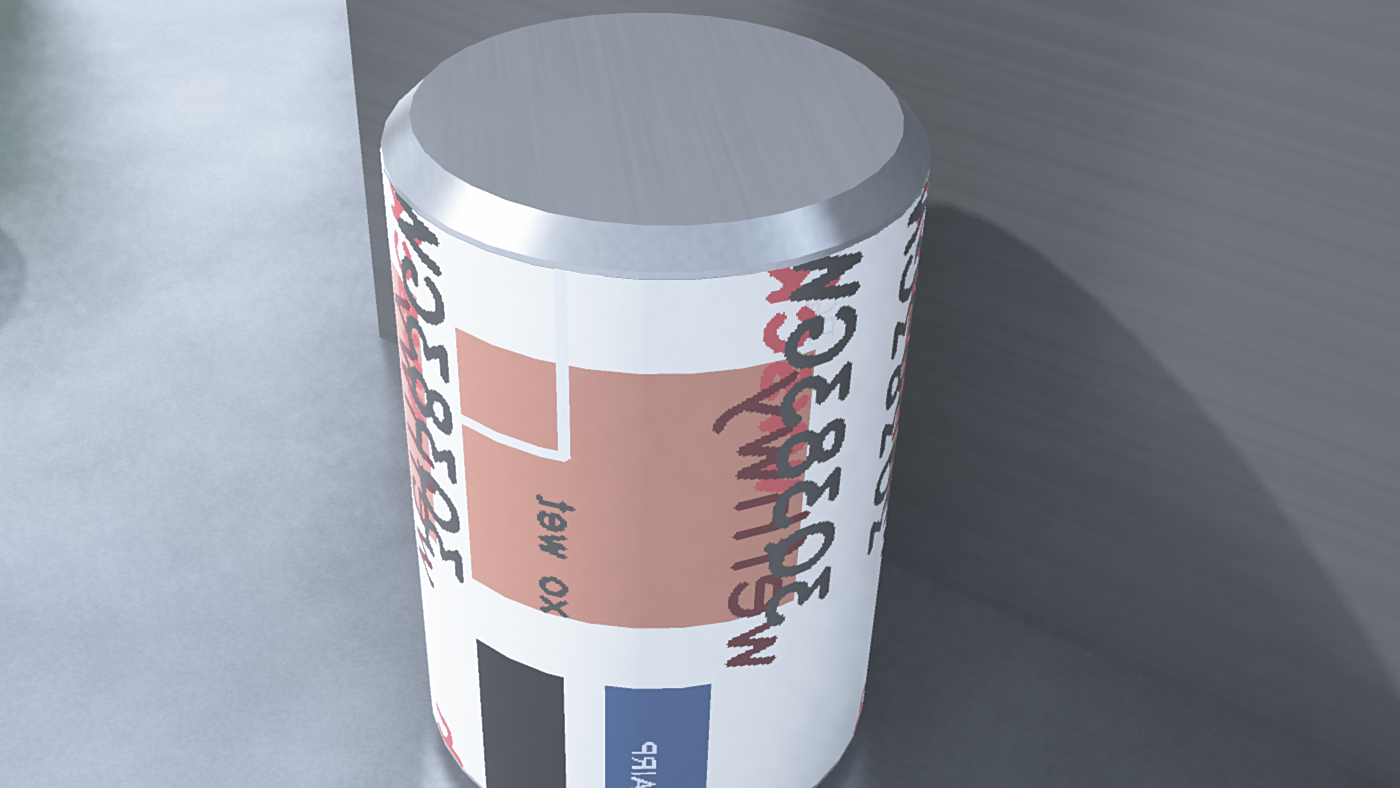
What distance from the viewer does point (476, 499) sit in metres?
0.216

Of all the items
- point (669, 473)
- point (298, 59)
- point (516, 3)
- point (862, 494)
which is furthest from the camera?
point (298, 59)

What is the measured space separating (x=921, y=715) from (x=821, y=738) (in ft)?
0.105

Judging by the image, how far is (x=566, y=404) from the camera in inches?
7.83

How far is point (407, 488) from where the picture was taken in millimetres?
321

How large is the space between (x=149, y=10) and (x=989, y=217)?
360 mm

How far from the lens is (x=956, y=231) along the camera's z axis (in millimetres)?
262

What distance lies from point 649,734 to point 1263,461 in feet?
0.343

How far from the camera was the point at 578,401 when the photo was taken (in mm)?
198

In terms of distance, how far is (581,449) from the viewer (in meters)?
0.202

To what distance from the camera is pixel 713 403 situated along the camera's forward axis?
0.198 meters

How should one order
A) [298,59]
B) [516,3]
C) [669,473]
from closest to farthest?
[669,473] < [516,3] < [298,59]

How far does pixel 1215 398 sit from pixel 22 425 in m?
0.238

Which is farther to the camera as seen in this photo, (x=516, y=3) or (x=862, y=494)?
(x=516, y=3)

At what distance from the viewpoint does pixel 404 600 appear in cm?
29.4

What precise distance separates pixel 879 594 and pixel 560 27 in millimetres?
124

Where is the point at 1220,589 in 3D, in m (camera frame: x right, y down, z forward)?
(0.087, 0.033, 0.265)

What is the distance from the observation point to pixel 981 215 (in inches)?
10.15

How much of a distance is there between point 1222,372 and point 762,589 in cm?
8.3

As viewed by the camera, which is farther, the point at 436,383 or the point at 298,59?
the point at 298,59

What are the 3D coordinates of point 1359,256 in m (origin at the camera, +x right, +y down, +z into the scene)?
(0.093, -0.019, 0.225)

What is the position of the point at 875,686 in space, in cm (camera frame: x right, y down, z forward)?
(3.1, 5.1, 28.0)

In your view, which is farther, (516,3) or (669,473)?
(516,3)
